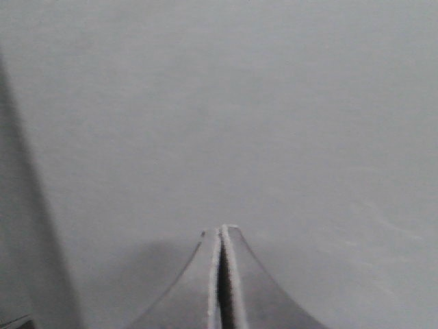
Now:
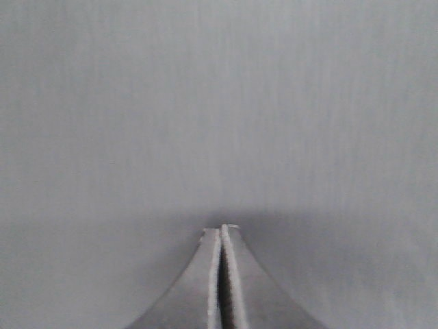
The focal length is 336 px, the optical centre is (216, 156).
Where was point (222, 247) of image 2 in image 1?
on the gripper
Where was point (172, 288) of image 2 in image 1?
on the gripper
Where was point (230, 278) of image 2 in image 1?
on the gripper
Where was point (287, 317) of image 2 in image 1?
on the gripper
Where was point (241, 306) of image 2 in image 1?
on the gripper
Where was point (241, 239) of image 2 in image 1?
on the gripper
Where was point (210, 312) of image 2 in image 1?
on the gripper
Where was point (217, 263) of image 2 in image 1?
on the gripper
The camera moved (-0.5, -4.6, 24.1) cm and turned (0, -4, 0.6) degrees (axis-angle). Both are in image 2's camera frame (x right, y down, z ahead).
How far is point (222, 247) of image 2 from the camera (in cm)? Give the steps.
In image 1: it moves with the camera, so can't triangulate
Estimated depth: about 9.7 cm
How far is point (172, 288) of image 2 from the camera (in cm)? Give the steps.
In image 1: it moves with the camera, so can't triangulate
Estimated depth: about 7.6 cm
